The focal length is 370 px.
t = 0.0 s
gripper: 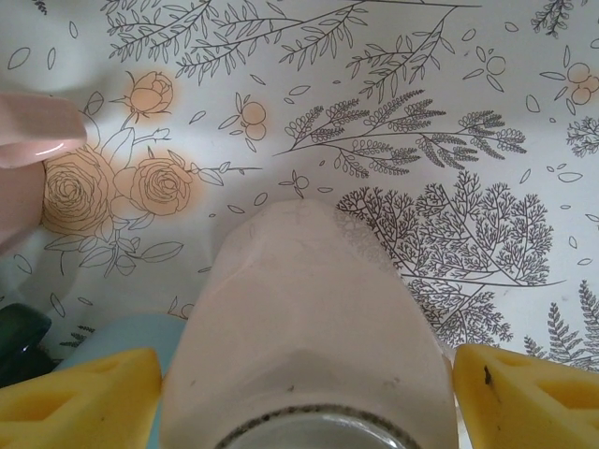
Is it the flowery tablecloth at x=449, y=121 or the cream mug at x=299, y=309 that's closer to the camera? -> The cream mug.
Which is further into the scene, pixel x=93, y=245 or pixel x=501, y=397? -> Pixel x=93, y=245.
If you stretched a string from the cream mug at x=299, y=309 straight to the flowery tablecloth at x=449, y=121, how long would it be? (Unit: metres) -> 0.126 m.
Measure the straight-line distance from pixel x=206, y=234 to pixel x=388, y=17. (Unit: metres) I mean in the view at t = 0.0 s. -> 0.123 m.
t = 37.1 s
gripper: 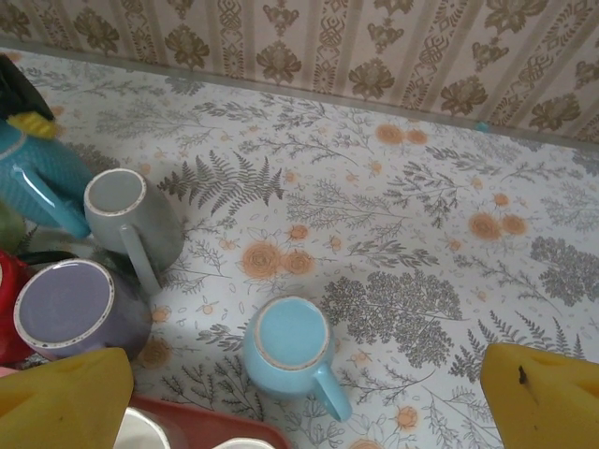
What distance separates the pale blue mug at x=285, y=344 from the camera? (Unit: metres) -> 0.267 m.
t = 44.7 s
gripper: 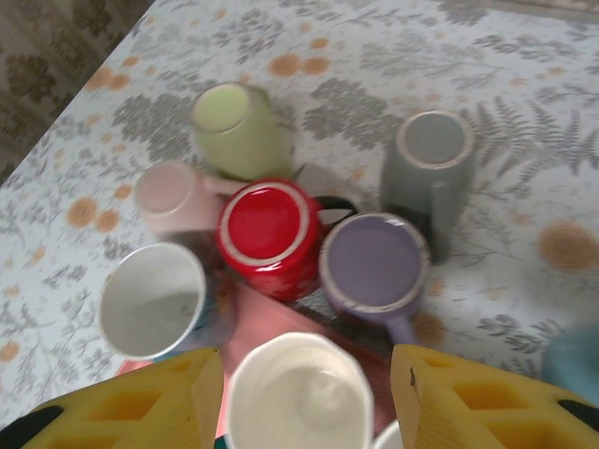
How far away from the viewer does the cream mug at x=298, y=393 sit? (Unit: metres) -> 0.291 m.
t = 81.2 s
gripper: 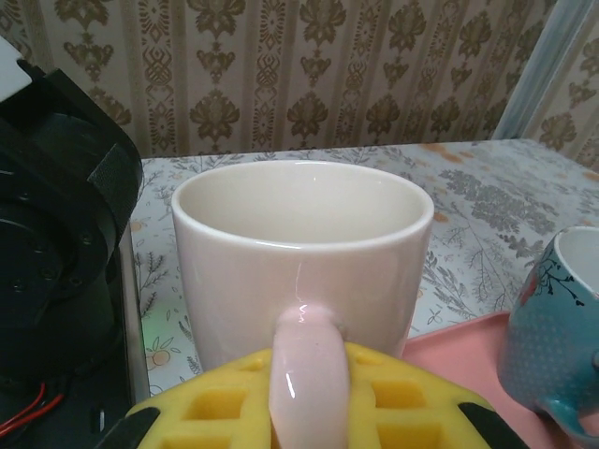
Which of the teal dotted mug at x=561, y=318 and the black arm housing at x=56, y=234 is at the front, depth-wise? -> The black arm housing.
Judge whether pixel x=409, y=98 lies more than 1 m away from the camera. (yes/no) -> No.
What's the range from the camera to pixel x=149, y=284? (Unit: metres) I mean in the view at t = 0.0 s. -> 0.174 m.
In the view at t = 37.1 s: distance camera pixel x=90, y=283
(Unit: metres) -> 0.295 m.
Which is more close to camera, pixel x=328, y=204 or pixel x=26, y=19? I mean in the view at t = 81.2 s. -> Pixel x=328, y=204.
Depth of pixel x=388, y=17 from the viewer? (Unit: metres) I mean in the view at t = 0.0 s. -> 0.152 m.
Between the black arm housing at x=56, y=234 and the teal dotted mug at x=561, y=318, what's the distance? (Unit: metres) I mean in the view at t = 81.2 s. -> 0.233 m.
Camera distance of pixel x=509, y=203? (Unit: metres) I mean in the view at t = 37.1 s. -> 0.482 m.
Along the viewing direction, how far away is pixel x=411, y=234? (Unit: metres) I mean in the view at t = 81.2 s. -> 0.089 m.
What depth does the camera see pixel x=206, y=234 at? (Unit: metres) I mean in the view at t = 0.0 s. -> 0.170 m.
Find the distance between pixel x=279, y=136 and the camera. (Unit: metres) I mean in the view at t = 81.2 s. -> 0.561 m.
